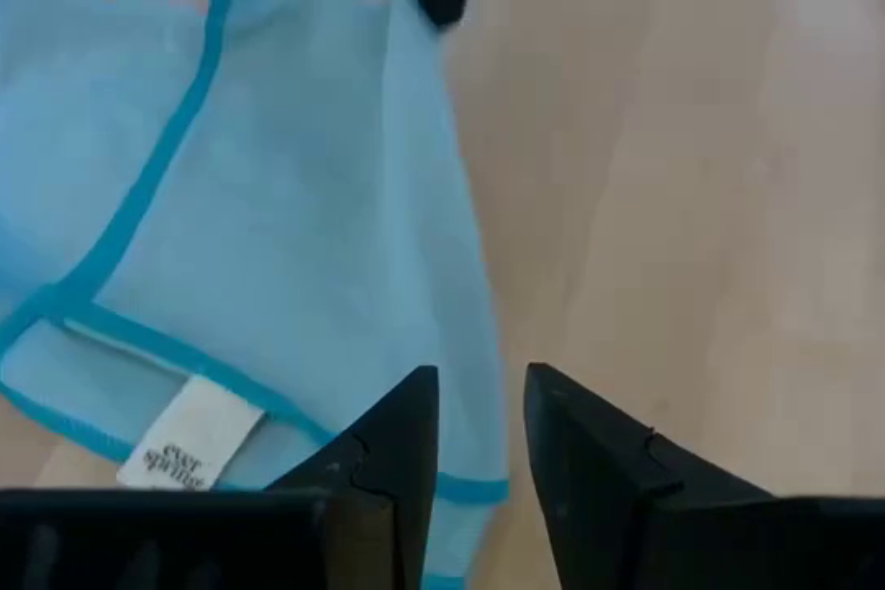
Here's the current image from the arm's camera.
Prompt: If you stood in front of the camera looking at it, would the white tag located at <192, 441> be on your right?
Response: Yes

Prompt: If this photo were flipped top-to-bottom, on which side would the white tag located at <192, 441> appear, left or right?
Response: Left

